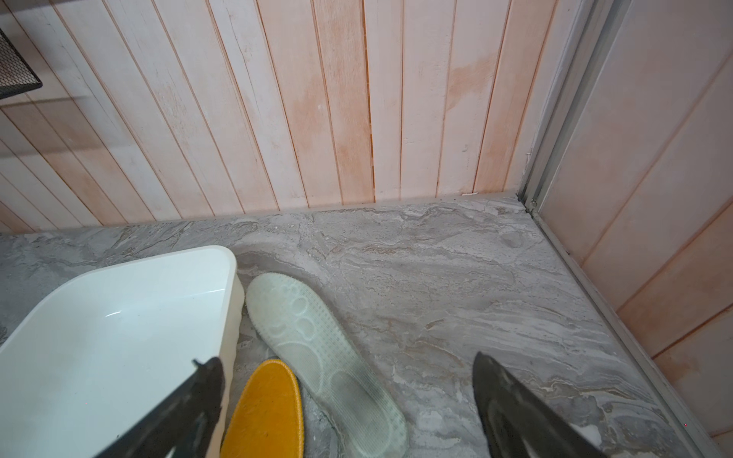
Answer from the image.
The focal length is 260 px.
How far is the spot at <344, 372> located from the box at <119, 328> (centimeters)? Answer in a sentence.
The segment joining the spot at <344, 372> and the box at <119, 328> has a length of 31.3cm.
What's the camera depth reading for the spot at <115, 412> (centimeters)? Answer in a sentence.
Seen from the camera, the spot at <115, 412> lies at a depth of 27.3cm.
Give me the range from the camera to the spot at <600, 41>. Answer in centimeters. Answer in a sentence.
The spot at <600, 41> lies at roughly 30.6cm from the camera.
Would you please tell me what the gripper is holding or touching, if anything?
The gripper doesn't appear to be holding anything, as its two dark fingers are open with nothing gripped between them.
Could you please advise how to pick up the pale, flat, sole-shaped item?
Grip it gently by its side edges and lift it slowly, as it looks thin and may bend.
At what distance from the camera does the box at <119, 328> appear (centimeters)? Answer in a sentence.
The camera depth at the box at <119, 328> is 34.6cm.
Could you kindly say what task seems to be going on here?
It may be a tidying or pick-and-place task, perhaps moving items into the white container, though the photo alone doesn't make this certain.
